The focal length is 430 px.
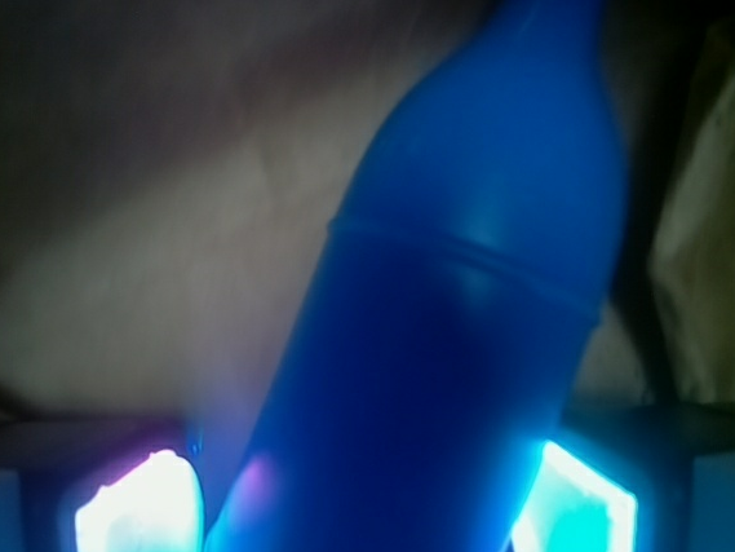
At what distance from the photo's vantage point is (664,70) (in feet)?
0.267

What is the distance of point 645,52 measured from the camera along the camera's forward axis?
80 millimetres

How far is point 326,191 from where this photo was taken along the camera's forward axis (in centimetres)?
7.6

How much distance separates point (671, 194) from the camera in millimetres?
84

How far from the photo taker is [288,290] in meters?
0.075

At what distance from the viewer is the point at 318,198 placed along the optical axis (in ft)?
0.250

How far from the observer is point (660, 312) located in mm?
86

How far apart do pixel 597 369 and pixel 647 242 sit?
0.027 metres

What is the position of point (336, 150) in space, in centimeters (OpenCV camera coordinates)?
(-0.5, -2.2, 7.6)

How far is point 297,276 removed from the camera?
0.075 m

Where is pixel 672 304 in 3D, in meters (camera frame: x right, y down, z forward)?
(0.062, 0.006, 0.086)

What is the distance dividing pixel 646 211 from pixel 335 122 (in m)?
0.062

